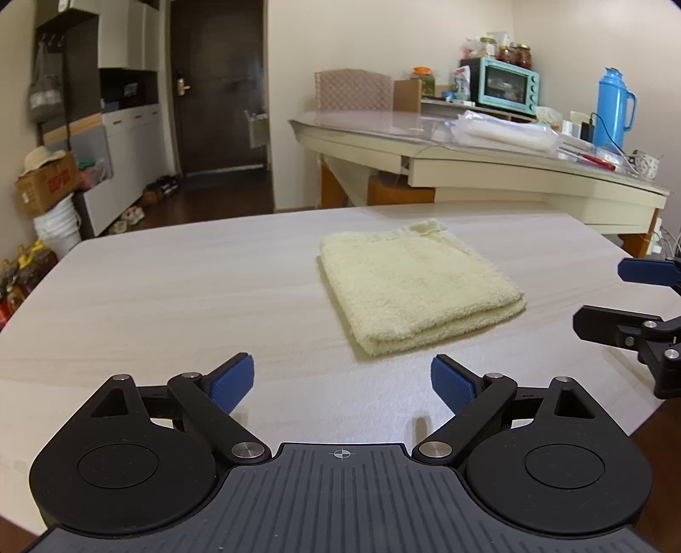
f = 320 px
Which is further off, point x=80, y=226 or the pale yellow terry-cloth towel at x=419, y=289?
1. the pale yellow terry-cloth towel at x=419, y=289
2. point x=80, y=226
Answer:
2
Measured from the camera, is point x=355, y=11 farther than the light wood-grain desk at x=170, y=297?
1. Yes
2. No
Answer:
1
Relative to point x=370, y=286, how far back does point x=278, y=122 sit?
1. 3.09 meters
2. 1.43 meters
Answer:
2
From where this photo was taken, how far away is point x=567, y=95?
1. 1.21 meters
2. 0.80 meters
Answer:
1
